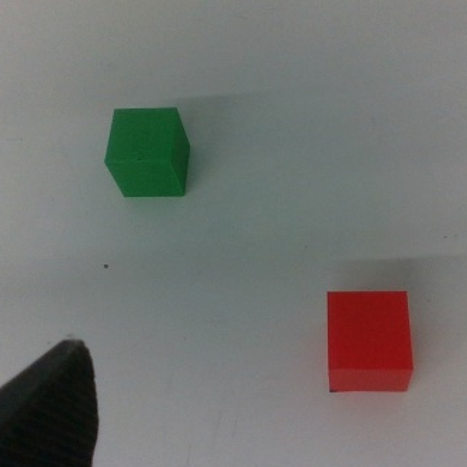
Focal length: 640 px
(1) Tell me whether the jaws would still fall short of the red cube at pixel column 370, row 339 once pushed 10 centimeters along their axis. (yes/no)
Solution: yes
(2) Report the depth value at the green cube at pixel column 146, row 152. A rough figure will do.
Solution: 46 centimeters
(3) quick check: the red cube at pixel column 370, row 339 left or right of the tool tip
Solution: right
